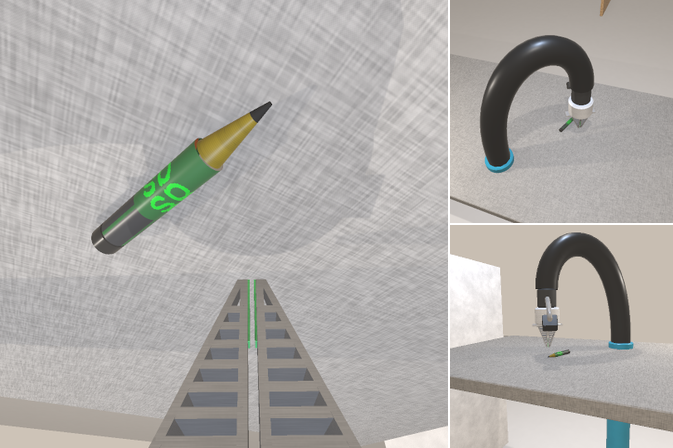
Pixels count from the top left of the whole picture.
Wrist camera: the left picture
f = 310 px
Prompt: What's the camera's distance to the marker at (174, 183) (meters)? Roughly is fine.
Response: That's 0.11 meters.

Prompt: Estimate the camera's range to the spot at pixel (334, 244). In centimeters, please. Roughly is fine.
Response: Looks like 15 centimeters.

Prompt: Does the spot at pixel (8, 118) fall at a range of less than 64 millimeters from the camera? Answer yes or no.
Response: no

